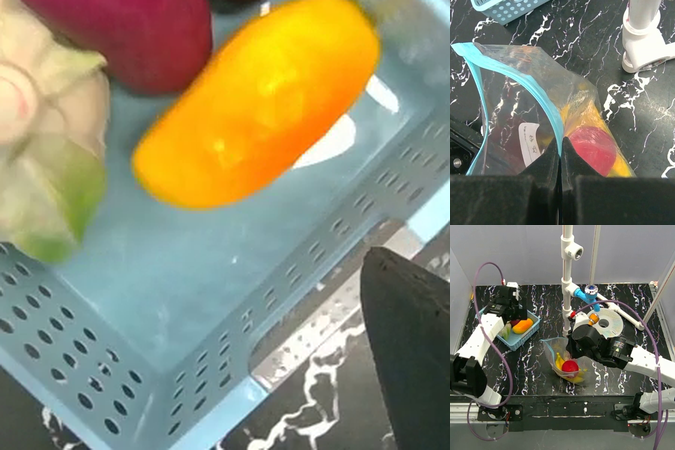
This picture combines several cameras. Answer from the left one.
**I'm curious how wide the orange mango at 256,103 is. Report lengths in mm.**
54 millimetres

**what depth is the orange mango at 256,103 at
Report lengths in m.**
0.255 metres

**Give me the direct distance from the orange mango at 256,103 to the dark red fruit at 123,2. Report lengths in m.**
0.065 metres

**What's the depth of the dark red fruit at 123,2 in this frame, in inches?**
9.1 inches

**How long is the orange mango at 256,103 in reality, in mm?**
113 millimetres

